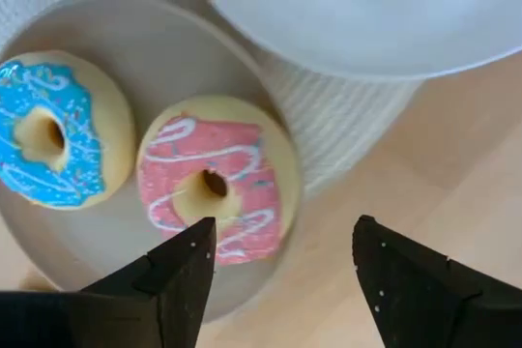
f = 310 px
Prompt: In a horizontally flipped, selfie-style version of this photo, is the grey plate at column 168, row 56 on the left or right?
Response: right

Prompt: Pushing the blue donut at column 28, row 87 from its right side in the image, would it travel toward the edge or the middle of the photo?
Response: the edge

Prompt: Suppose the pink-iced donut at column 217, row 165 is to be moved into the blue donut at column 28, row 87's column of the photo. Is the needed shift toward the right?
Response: no

